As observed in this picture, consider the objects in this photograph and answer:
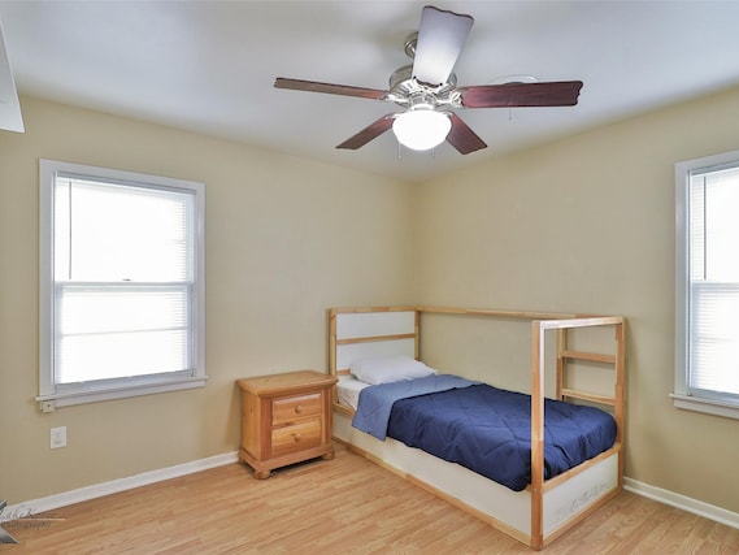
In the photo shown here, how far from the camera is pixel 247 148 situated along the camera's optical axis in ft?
11.2

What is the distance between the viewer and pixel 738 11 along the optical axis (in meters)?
1.76

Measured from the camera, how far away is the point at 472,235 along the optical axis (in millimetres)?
3950

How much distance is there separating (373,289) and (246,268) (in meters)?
1.31

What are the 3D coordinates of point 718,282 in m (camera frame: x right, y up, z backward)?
(2.01, -0.03, -2.46)

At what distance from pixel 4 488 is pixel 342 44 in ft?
10.0

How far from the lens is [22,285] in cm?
255

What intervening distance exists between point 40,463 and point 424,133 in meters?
2.89

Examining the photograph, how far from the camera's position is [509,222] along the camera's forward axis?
3614 mm

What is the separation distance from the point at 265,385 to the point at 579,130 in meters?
2.90

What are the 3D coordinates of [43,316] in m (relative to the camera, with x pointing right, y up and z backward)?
(-1.95, -0.23, -2.59)

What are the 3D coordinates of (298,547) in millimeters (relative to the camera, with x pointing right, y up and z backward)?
(-370, -1400, -2239)

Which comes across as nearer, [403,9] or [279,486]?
[403,9]

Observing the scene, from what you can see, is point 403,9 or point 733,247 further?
point 733,247

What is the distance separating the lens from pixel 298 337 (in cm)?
368

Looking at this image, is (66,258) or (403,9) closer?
(403,9)

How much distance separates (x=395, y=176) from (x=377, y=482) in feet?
9.08

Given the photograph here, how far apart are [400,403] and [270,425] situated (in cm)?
93

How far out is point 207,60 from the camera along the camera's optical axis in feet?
7.11

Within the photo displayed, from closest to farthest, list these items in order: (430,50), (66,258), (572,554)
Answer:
1. (430,50)
2. (572,554)
3. (66,258)

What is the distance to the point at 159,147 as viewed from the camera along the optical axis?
9.94ft

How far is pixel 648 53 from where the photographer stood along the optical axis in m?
2.07

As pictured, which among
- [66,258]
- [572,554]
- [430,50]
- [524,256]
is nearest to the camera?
[430,50]
